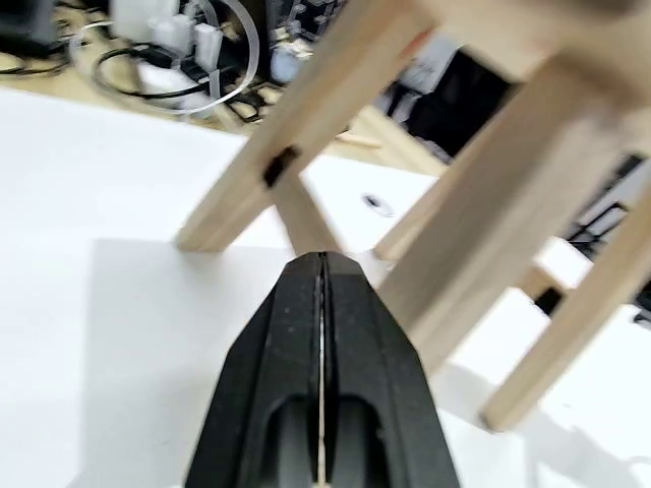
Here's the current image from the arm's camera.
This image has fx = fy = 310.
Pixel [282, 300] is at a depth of 67 mm.
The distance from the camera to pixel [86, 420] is 154 mm.
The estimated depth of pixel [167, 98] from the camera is 407 mm.
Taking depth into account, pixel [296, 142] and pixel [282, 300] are 122 mm apart.
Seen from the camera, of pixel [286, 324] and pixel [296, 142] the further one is pixel [296, 142].
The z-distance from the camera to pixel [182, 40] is 436 mm.
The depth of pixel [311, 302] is 67 mm.
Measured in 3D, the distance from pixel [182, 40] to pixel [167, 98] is 102 mm.
